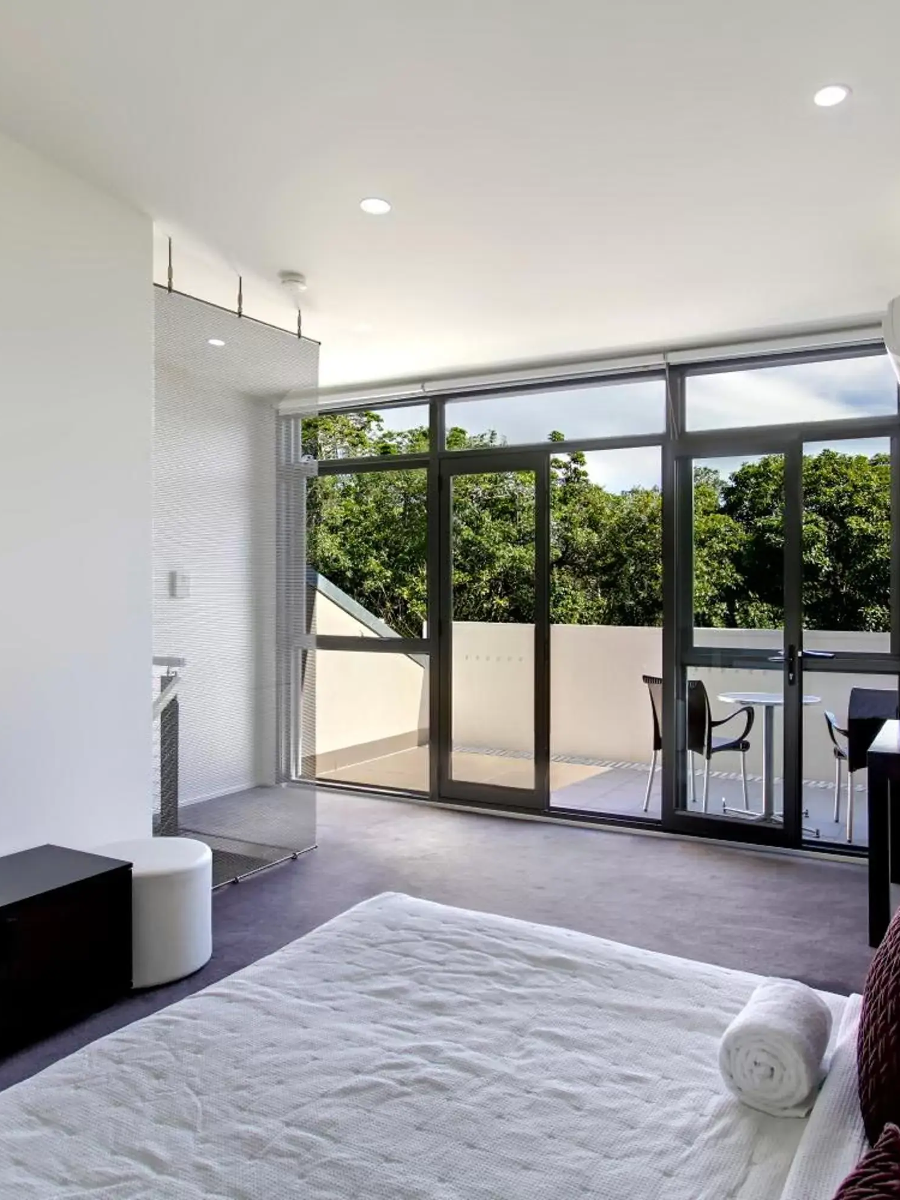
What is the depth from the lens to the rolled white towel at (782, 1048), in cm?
146.7
